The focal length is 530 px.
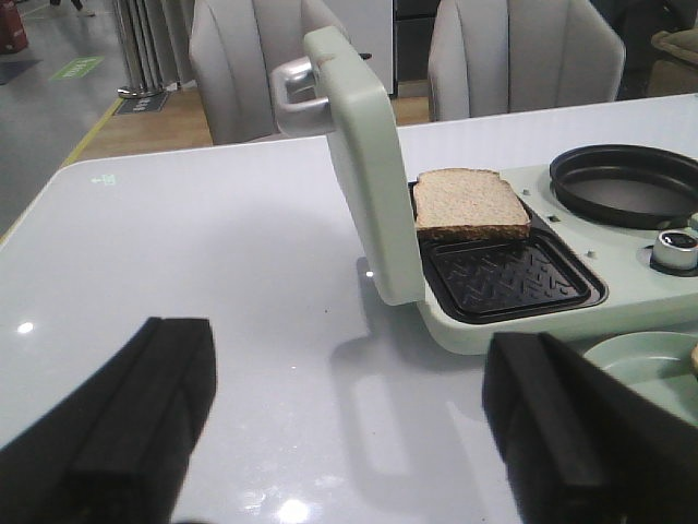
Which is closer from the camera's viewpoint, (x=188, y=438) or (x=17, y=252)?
(x=188, y=438)

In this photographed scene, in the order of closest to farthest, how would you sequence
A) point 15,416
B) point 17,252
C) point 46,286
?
point 15,416, point 46,286, point 17,252

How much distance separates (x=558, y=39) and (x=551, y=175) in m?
0.923

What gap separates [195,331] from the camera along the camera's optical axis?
0.329 ft

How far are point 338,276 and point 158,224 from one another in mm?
268

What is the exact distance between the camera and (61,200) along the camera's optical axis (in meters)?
0.764

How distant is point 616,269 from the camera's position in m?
0.452

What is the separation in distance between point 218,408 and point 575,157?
46.1cm

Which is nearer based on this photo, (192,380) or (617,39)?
(192,380)

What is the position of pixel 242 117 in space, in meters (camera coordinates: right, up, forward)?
(-0.333, 0.373, 1.663)

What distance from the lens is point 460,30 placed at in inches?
51.57

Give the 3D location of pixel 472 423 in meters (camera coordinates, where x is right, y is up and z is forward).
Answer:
(0.092, -0.139, 0.403)

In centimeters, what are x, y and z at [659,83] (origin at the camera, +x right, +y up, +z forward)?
(98.9, 49.3, 172.5)

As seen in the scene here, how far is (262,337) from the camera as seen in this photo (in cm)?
49.5

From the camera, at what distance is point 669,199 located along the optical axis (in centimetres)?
55.3

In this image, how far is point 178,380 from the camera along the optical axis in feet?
0.284

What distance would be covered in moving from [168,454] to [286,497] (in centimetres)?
31.4

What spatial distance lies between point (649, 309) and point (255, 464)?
0.323 meters

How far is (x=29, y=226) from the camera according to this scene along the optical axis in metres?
0.704

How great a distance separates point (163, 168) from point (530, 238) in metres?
0.579

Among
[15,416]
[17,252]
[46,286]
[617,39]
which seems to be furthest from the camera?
[617,39]

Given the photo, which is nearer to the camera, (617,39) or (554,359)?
(554,359)

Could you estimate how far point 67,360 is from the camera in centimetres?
48.4
